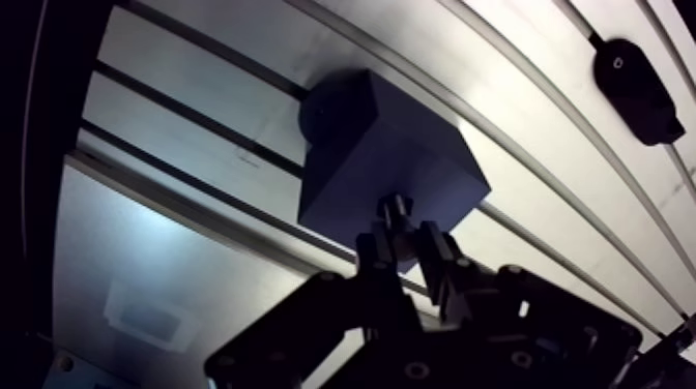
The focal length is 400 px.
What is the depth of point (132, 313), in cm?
36.2
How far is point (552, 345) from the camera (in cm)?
10.9
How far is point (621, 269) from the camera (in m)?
0.340
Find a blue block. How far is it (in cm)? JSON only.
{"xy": [387, 149], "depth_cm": 18.2}
